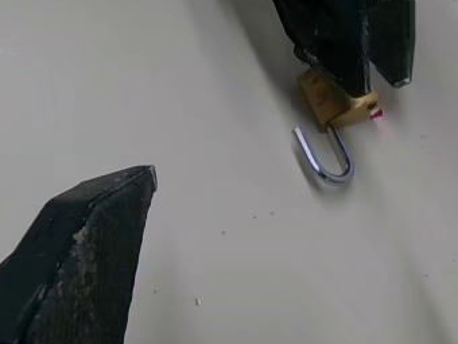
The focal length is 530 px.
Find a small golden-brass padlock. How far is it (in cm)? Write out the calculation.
Position in the image: (334, 108)
Edges: (303, 94), (368, 118)
Apparent size = √((368 - 303)² + (118 - 94)²) = 69 px
True size ≈ 2.6 cm
Distance from the camera = focal length · true size / apparent size = 530 · 2.6 / 69 = 20.0 cm
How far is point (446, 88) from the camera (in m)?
0.23
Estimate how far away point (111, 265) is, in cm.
8.1
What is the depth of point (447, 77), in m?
0.23
